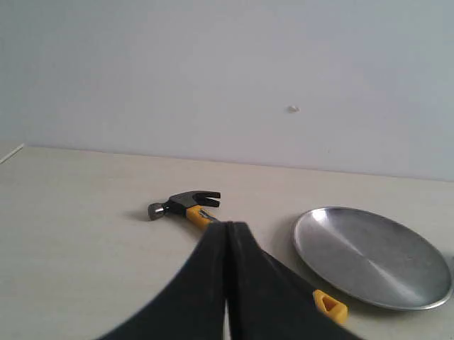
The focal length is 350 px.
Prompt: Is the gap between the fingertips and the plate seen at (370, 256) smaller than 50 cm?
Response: Yes.

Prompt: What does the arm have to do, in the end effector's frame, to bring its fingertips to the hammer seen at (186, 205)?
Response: 6.0 cm left; 17.8 cm down; 35.0 cm forward.

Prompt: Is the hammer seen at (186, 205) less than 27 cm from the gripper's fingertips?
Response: No.

